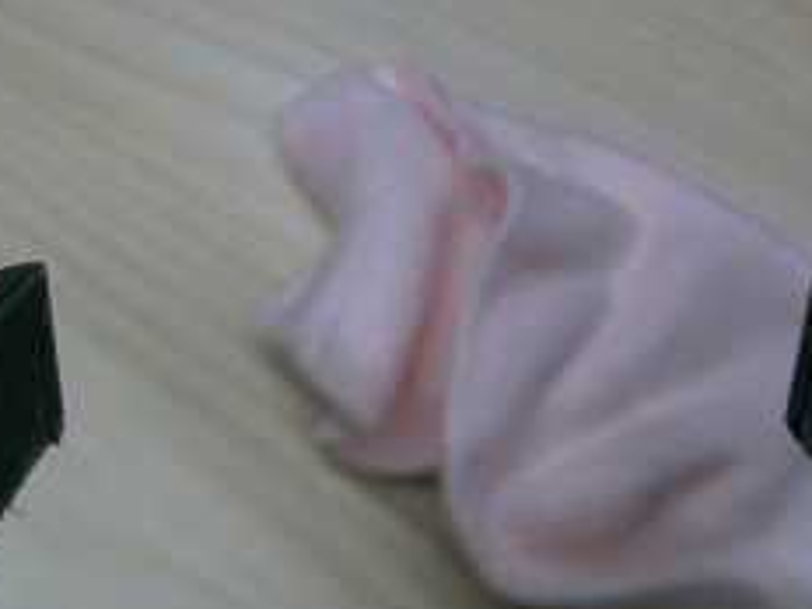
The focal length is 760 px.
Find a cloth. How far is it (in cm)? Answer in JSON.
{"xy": [537, 323], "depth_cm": 14.6}
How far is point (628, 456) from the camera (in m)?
0.136
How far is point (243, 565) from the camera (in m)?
0.142
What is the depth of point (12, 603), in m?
0.145
